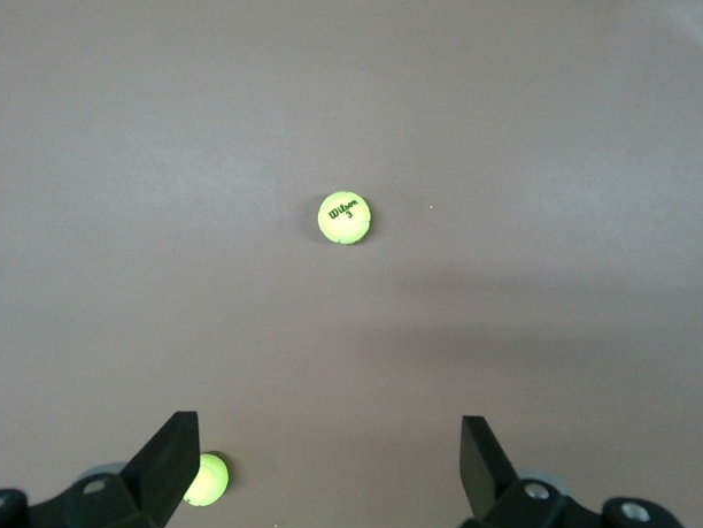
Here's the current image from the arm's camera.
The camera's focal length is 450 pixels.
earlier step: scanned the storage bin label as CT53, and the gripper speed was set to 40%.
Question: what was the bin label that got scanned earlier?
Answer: it was CT53

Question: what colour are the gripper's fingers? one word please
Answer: black

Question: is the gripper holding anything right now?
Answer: no, there's nothing held between its open fingers.

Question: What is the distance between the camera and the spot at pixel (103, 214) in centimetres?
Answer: 63.0

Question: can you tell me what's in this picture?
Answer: two yellow-green tennis balls sit on a plain greyish surface, with the black fingers of a gripper showing at the bottom.

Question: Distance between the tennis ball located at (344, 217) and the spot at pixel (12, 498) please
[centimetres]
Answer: 48.7

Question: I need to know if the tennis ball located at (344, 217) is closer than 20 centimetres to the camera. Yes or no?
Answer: no

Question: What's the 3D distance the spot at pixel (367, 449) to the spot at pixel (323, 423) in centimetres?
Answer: 7.6

